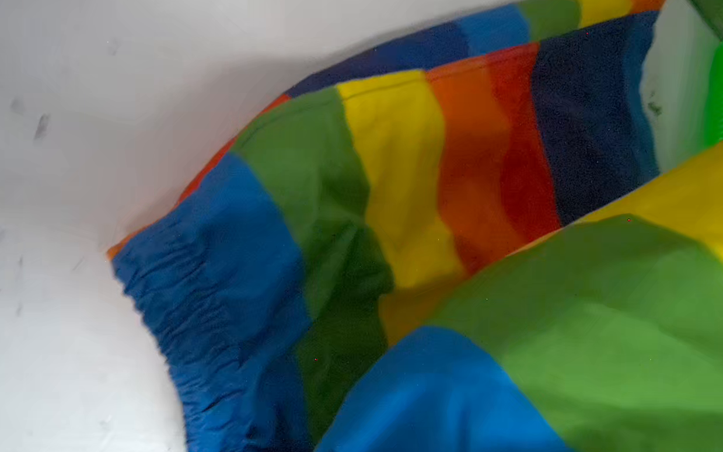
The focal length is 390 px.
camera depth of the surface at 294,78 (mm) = 224
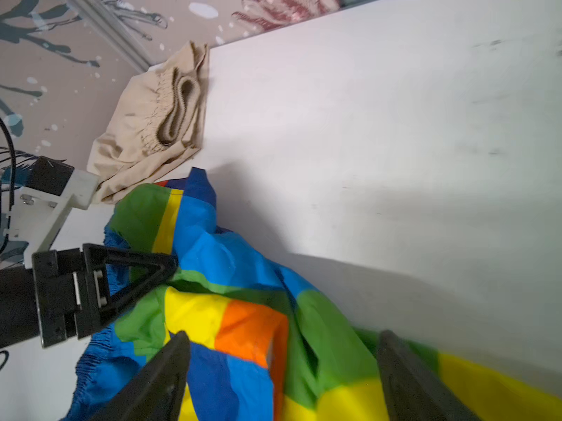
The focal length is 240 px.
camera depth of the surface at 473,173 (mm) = 206
